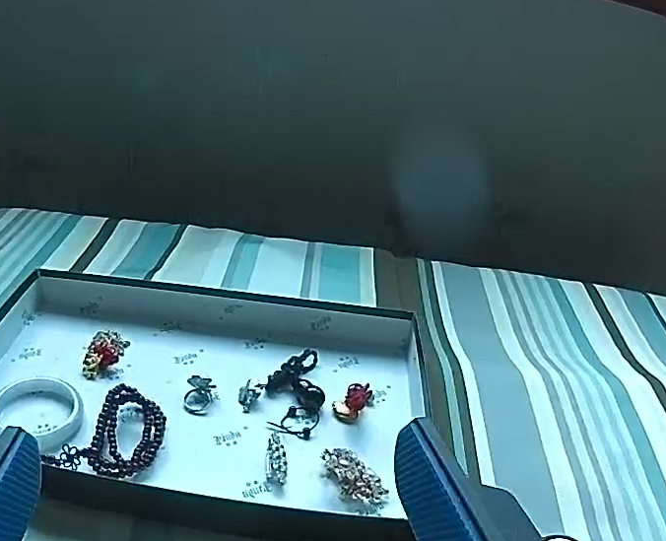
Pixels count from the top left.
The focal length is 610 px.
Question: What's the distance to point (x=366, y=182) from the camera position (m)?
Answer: 0.91

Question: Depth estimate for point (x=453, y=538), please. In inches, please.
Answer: 4

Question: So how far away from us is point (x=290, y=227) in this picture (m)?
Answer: 0.94

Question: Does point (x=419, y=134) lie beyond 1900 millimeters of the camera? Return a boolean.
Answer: False

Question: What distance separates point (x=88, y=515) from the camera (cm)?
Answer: 32

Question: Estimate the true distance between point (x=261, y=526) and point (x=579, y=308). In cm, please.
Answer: 47

